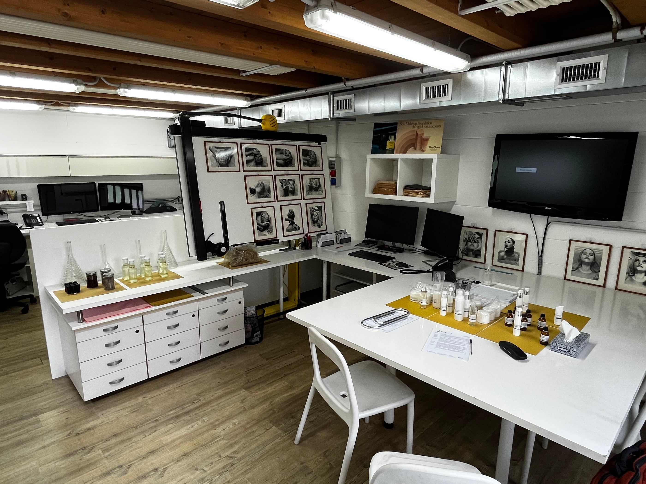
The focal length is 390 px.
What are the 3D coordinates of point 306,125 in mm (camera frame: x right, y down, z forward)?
(-207, -1460, 4938)

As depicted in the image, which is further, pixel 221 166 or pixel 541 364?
pixel 221 166

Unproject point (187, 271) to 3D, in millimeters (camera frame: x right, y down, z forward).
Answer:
(-1147, 248, 3336)

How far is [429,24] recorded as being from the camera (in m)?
2.67

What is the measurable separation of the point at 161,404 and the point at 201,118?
3984mm

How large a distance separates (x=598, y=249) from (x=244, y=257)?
9.05 feet

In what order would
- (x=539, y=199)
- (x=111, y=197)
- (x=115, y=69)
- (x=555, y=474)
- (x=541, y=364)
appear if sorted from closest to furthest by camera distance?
(x=541, y=364), (x=555, y=474), (x=539, y=199), (x=115, y=69), (x=111, y=197)

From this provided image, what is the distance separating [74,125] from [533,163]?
235 inches

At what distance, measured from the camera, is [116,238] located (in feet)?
10.4

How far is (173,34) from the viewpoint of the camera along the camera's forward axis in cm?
236

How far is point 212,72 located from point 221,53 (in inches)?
30.7

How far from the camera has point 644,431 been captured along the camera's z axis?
2494 mm

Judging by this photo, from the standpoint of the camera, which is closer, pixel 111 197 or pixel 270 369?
pixel 270 369

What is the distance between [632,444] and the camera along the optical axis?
1.46 metres

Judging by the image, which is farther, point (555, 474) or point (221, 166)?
point (221, 166)

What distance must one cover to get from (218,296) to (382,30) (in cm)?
234

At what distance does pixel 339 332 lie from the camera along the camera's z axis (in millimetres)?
2062

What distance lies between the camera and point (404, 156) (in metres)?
3.47

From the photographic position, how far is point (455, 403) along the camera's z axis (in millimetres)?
2773

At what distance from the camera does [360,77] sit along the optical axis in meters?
3.38

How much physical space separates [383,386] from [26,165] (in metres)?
5.41

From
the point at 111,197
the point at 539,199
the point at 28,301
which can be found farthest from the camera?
the point at 111,197

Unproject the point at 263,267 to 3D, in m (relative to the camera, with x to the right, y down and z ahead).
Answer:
(-0.53, 0.23, 3.52)
